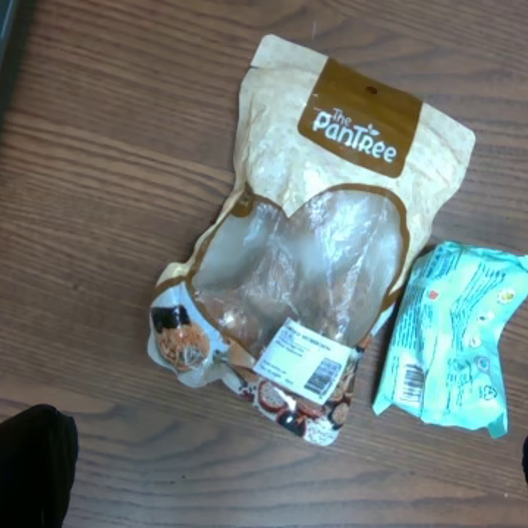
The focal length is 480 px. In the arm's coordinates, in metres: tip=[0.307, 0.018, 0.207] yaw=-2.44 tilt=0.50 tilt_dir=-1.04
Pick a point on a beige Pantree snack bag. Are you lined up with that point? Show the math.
Beige Pantree snack bag: at (270, 308)
Going straight down, the gripper lands at: (264, 334)
Error right in the image ≈ 0.003 m
Error up in the image ≈ 0.014 m
Image right, in the arm's axes = (cos(yaw), sin(yaw)) = (cos(-2.44), sin(-2.44)) = (-0.764, -0.645)
Image up, in the arm's axes = (-sin(yaw), cos(yaw)) = (0.645, -0.764)
Move = error right · image right + error up · image up = 0.003 · (-0.764, -0.645) + 0.014 · (0.645, -0.764) = (0.007, -0.013) m
Goal = tip + move = (0.307, 0.018) + (0.007, -0.013) = (0.314, 0.005) m
Length of the move = √(0.007² + (-0.013)²) = 0.015 m
Lined up (within 0.02 m)? 0.015 < 0.02, so yes
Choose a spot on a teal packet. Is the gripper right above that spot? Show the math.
Teal packet: at (473, 283)
Going straight down, the gripper lands at: (264, 334)
Error right in the image ≈ 0.124 m
Error up in the image ≈ 0.030 m
Image right, in the arm's axes = (cos(yaw), sin(yaw)) = (cos(-2.44), sin(-2.44)) = (-0.764, -0.645)
Image up, in the arm's axes = (-sin(yaw), cos(yaw)) = (0.645, -0.764)
Move = error right · image right + error up · image up = 0.124 · (-0.764, -0.645) + 0.030 · (0.645, -0.764) = (-0.075, -0.103) m
Goal = tip + move = (0.307, 0.018) + (-0.075, -0.103) = (0.232, -0.085) m
Length of the move = √((-0.075)² + (-0.103)²) = 0.127 m
Lined up (within 0.02 m)? 0.127 ≥ 0.02, so no
